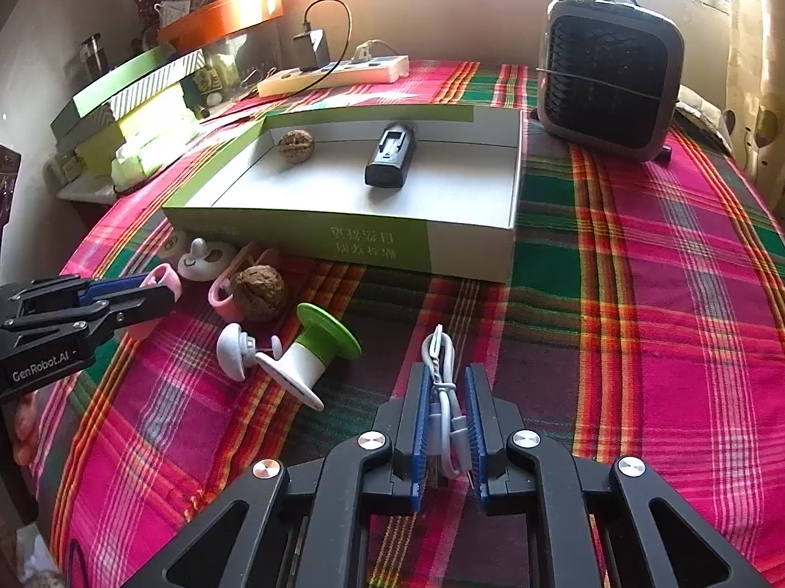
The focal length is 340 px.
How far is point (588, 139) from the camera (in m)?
0.250
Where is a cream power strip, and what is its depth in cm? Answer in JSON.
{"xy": [338, 76], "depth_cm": 41.5}
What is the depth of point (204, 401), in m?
0.131
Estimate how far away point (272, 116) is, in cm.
27.2
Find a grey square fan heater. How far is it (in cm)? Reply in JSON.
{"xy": [611, 78], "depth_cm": 20.2}
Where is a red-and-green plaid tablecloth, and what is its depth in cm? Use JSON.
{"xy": [669, 304], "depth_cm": 15.6}
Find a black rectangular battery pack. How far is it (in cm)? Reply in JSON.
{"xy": [391, 161], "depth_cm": 21.5}
